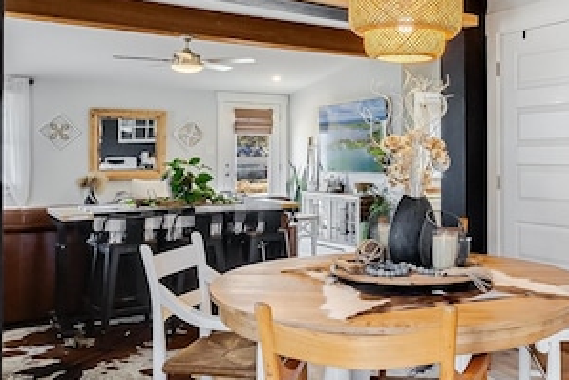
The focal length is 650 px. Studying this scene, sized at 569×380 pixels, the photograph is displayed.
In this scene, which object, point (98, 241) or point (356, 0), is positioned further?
point (98, 241)

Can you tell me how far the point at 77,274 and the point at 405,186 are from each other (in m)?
3.08

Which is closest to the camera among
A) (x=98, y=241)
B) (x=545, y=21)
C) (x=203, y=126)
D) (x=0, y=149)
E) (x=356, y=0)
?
(x=356, y=0)

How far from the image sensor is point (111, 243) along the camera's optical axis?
4693 mm

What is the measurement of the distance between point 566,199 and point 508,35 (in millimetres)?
1124

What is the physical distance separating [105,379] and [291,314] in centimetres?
220

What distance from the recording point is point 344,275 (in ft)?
7.24

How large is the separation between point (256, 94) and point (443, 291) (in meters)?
8.06

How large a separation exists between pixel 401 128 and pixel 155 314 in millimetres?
1191

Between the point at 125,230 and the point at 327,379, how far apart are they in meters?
2.74

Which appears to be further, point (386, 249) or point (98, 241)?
point (98, 241)

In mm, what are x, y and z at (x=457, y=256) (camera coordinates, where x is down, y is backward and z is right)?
(238, -2269, 617)

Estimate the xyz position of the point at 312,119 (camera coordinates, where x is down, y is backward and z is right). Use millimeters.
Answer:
(-1032, -9401, 423)

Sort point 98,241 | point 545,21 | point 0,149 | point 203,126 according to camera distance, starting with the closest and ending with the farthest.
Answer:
point 0,149 → point 545,21 → point 98,241 → point 203,126

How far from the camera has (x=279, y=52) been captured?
752 centimetres

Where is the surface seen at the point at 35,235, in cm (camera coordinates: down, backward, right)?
(28, -477, -162)

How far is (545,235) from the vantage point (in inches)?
147

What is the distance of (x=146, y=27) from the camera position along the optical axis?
505cm

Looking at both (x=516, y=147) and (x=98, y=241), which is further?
(x=98, y=241)

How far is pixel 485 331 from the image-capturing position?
1.62 meters

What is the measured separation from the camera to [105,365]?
13.0ft

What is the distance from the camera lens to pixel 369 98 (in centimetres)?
796

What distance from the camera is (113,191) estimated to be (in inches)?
357
